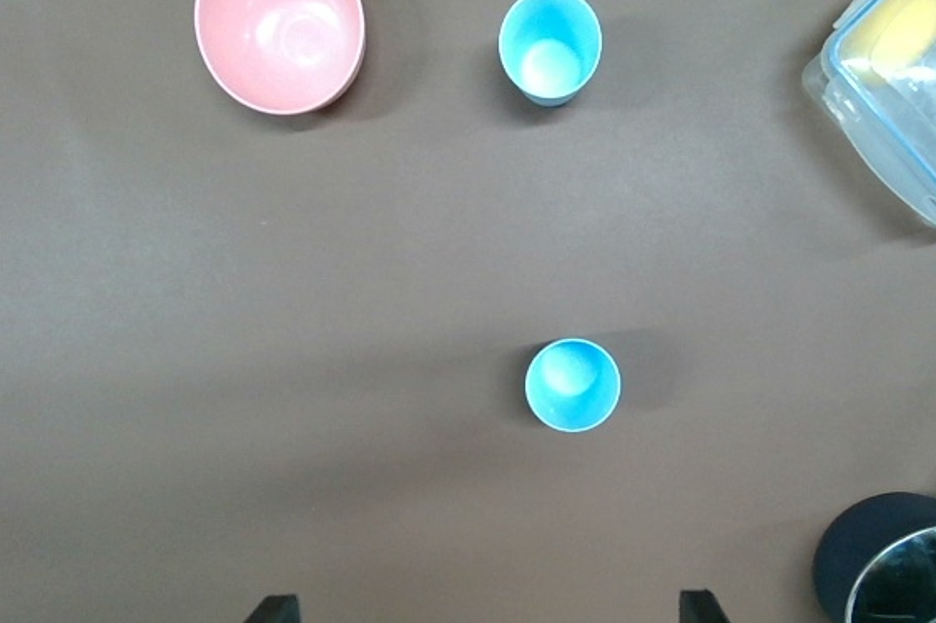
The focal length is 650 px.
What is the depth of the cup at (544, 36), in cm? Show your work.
Actual size ≈ 8.0 cm
Edge pixels: (512, 5), (588, 80)
Size in pixels = √((588 - 512)² + (80 - 5)²) = 107 px
Depth = focal length · actual size / size in pixels = 650 · 8.0 / 107 = 48.6 cm
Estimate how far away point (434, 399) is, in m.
0.607
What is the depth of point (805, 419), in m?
0.598
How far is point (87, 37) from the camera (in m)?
0.552
